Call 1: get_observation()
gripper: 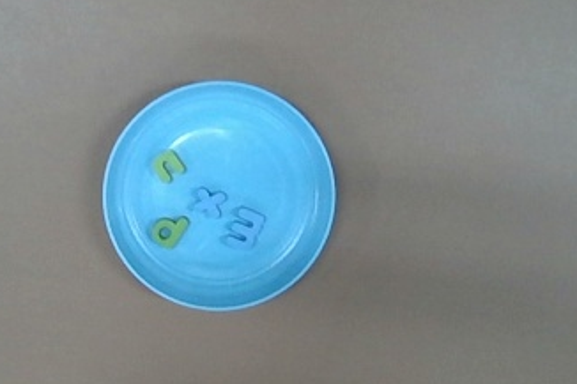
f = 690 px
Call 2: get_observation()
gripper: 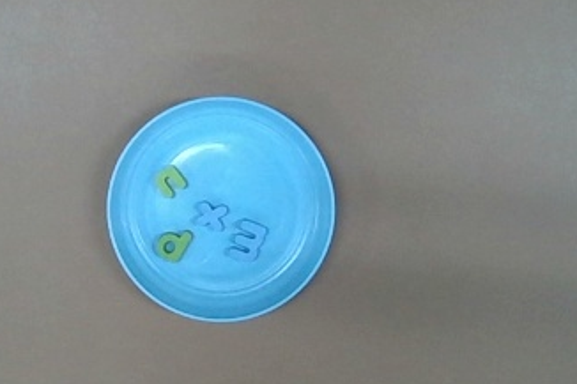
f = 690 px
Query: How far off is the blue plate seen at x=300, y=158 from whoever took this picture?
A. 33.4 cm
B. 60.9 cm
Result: B
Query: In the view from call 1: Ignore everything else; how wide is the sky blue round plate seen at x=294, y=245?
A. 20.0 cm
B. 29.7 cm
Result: A
